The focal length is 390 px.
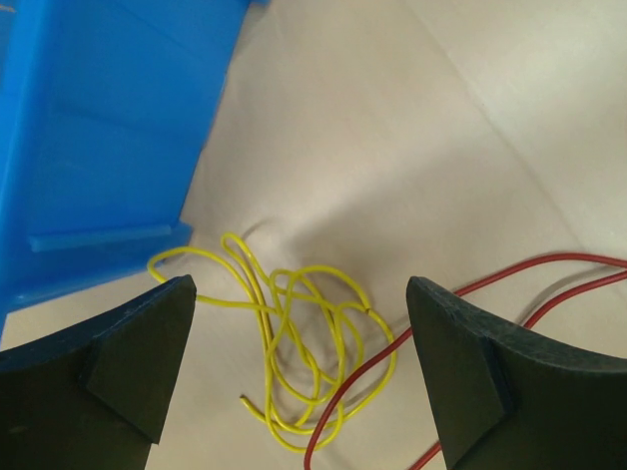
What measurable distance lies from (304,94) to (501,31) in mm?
94

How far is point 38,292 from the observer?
0.13 metres

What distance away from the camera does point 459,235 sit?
18.5 cm

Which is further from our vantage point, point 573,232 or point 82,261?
point 573,232

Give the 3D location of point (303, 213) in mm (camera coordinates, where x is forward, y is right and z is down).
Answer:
(204, -5, -11)

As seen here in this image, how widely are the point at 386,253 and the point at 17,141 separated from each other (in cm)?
15.2

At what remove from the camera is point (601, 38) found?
164 millimetres

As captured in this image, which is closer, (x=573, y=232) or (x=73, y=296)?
(x=573, y=232)

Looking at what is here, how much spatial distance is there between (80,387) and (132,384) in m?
0.02

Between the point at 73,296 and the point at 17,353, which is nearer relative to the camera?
the point at 17,353

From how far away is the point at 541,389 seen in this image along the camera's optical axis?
0.205 ft

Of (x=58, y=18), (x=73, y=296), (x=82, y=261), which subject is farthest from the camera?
(x=73, y=296)

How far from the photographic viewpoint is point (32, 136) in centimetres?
11.1

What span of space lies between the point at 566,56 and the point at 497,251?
0.09 metres

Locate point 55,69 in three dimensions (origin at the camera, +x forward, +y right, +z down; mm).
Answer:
(111, -73, -47)

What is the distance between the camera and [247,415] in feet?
0.73

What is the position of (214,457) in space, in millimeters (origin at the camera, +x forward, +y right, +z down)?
(232, -60, 134)

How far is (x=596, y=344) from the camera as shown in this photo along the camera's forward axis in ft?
0.57

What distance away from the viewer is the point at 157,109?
0.17 metres

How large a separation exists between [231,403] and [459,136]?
19.0 cm

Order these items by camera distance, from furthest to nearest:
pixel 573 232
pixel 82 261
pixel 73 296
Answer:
pixel 73 296 → pixel 573 232 → pixel 82 261

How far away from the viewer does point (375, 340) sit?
200 millimetres

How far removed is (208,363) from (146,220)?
0.306ft
